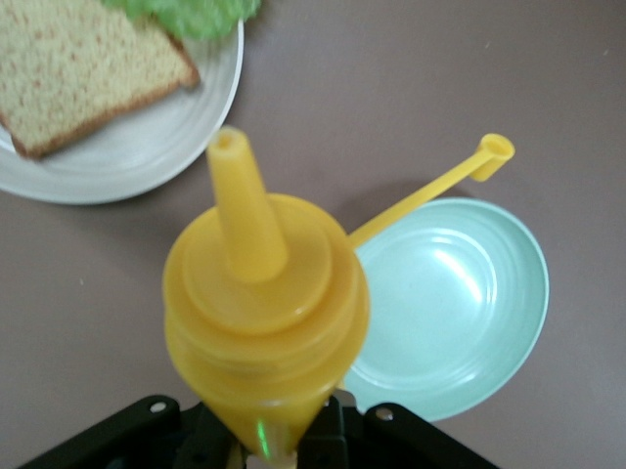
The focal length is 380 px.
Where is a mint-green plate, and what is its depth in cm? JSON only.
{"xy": [457, 271], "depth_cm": 32.1}
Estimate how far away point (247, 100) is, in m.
0.257
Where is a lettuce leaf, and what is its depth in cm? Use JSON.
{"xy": [186, 19], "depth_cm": 20.6}
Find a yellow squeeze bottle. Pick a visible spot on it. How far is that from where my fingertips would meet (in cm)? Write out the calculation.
Where the fingertips would meet: at (290, 373), depth ~ 16.4 cm
Yellow squeeze bottle: at (266, 297), depth ~ 8.2 cm
Forward = object depth - fingertip depth = 8.2 - 16.4 = -8.2 cm
Right of the fingertips ~ 0.0 cm
Down from the fingertips ~ -4.6 cm
Total distance = sqrt(forward**2 + right**2 + down**2) = sqrt((-8.2)**2 + 0.0**2 + (-4.6)**2) = 9.4 cm
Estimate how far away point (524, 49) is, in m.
0.284
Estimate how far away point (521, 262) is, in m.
0.317
